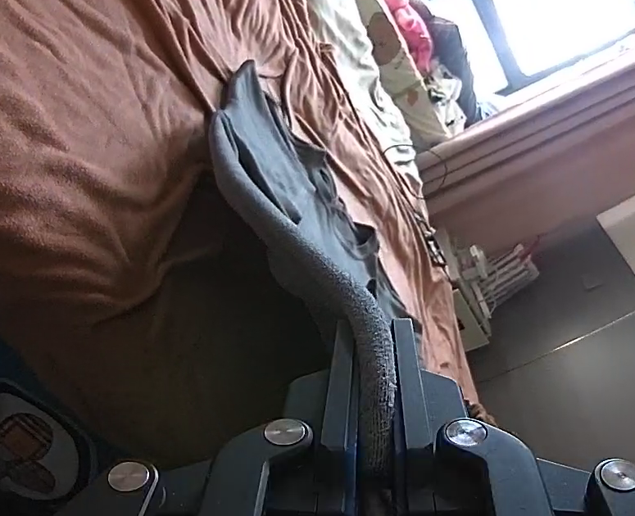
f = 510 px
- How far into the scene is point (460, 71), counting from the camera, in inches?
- The depth is 83.9 in.
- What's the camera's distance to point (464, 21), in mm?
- That's 2616 mm.
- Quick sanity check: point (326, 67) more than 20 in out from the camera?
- yes
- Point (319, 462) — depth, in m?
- Looks like 0.078 m.
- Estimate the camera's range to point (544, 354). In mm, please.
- About 2006 mm.
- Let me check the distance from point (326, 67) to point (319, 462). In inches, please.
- My estimate is 43.7 in.
